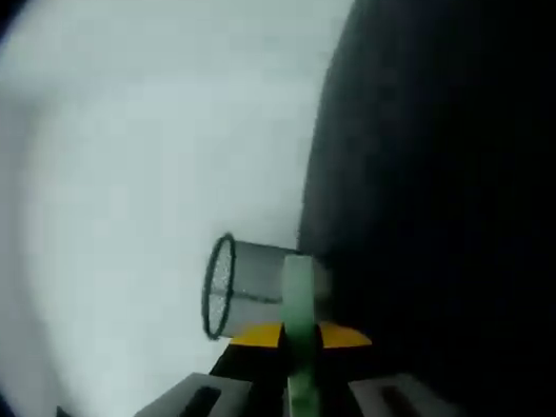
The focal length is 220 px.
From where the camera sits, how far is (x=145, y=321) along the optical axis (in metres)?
0.590

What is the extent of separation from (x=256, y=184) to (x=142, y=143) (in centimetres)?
39.9

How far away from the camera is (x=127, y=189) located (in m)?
0.591

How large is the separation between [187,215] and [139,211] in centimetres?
17.3

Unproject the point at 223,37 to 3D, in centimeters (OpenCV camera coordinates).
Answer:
(-14.4, -42.3, 41.8)

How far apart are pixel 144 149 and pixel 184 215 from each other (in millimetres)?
257

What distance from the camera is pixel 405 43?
0.095 metres

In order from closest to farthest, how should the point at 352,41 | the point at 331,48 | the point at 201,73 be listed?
the point at 352,41, the point at 331,48, the point at 201,73

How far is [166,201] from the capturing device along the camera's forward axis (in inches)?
23.43

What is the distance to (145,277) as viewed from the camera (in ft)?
1.943

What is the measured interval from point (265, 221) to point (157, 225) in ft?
1.078

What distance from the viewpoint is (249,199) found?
1.976 ft

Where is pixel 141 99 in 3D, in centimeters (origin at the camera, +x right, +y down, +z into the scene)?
(-46.8, -37.2, 58.5)

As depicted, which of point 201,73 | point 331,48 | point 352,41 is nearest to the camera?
point 352,41

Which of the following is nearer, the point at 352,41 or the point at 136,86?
the point at 352,41

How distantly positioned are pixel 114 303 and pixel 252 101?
0.823 meters

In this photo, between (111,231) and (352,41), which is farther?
(111,231)

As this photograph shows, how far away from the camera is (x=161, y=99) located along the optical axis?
588mm

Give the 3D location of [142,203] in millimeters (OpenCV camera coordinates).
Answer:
(-416, -20, 592)

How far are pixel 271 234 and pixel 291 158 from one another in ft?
0.706

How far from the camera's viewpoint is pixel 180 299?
0.596m

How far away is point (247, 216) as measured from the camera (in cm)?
60.2

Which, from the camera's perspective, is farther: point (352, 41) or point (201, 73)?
point (201, 73)
